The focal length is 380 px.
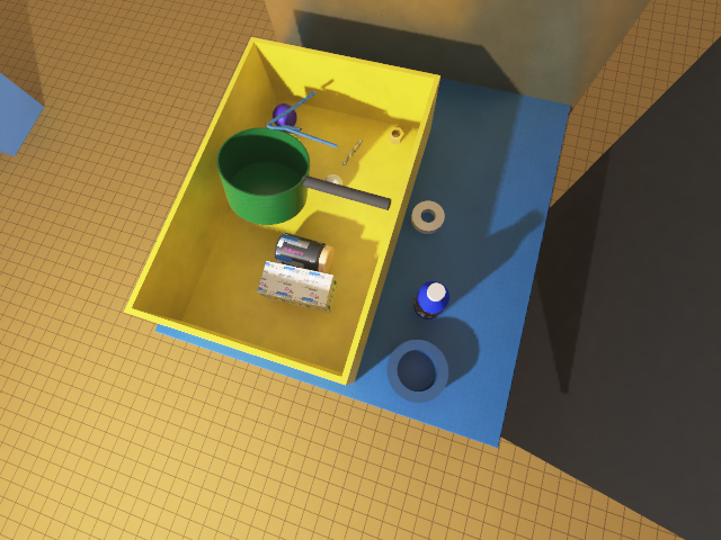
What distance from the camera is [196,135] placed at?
1759 mm

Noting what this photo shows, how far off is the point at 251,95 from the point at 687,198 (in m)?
0.852

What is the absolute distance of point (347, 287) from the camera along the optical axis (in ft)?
2.643

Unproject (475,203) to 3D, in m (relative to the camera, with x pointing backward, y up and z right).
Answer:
(-0.840, 0.148, 0.256)

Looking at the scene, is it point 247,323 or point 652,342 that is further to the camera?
point 247,323

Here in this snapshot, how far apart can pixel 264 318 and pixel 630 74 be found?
6.353 ft

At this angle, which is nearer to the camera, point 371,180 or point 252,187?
point 252,187

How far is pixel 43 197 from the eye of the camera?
1725 millimetres

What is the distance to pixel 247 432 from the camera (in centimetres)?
140.5

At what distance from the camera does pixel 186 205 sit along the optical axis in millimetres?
717

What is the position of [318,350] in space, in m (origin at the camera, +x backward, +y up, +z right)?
(-0.775, -0.165, -0.086)

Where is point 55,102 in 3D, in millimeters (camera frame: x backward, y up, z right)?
(-1861, 821, -1495)

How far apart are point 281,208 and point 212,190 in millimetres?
176

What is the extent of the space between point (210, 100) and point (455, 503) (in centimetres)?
198.2

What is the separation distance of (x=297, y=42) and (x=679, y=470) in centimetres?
112.5

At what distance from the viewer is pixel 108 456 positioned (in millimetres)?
1414

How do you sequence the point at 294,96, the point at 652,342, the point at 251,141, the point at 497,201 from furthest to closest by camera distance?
the point at 294,96 → the point at 497,201 → the point at 251,141 → the point at 652,342

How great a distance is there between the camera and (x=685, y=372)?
532 mm

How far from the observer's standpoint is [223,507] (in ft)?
4.408

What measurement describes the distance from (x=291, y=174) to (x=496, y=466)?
1.198m

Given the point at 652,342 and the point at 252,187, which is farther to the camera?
the point at 252,187

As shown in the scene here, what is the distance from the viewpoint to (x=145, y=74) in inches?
73.66

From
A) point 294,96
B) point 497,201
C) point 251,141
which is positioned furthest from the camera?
point 294,96
